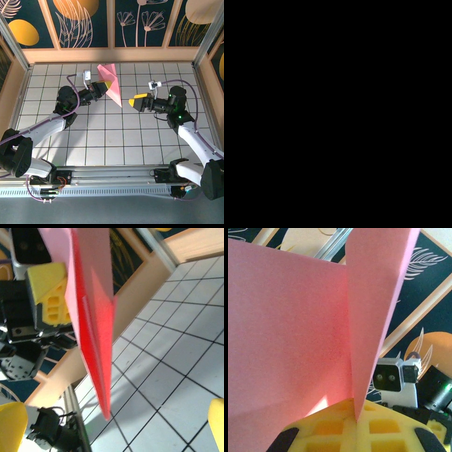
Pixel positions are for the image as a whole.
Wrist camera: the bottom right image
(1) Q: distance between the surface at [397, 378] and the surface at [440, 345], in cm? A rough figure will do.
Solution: around 49 centimeters
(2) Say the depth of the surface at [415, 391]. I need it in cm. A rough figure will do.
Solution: around 24 centimeters
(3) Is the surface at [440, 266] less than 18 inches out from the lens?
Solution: nope
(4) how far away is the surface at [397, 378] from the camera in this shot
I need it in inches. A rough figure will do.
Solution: around 9 inches
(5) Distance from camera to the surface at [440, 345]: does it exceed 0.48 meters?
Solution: yep
